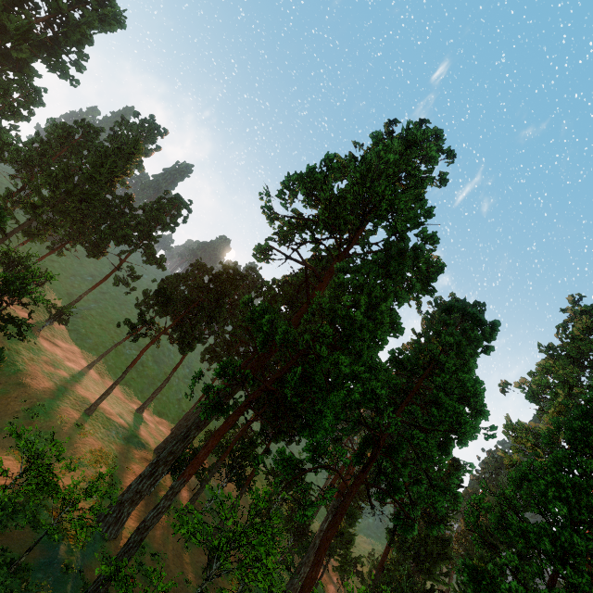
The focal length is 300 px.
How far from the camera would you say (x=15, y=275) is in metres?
26.5

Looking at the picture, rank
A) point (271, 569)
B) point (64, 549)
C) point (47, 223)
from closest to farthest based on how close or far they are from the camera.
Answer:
point (271, 569) → point (64, 549) → point (47, 223)

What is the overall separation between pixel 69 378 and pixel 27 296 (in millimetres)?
13225

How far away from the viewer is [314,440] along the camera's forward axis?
1703 centimetres

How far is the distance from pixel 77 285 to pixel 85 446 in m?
53.6

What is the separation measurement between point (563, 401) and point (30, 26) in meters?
91.2

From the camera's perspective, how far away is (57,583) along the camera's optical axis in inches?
594

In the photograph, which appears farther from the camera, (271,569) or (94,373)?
(94,373)

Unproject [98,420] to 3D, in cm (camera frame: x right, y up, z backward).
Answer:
(-2202, -1377, -3300)

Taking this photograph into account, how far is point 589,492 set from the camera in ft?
46.1

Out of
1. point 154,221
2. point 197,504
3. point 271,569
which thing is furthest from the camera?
point 154,221

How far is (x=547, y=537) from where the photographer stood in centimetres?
1157

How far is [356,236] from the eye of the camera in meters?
32.8

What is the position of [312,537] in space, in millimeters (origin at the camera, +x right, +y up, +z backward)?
(1801, -26813, -32938)

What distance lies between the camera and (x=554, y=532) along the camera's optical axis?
12.9m

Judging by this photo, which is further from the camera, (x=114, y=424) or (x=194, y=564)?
(x=114, y=424)

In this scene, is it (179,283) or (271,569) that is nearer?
(271,569)

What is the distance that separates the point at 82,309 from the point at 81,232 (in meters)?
19.5

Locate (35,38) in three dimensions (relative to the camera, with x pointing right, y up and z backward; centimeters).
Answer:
(-5165, 5110, -5872)

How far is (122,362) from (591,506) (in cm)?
6224

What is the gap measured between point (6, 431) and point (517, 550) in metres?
48.3

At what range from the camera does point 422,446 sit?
18672mm

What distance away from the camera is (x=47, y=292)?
5631 centimetres
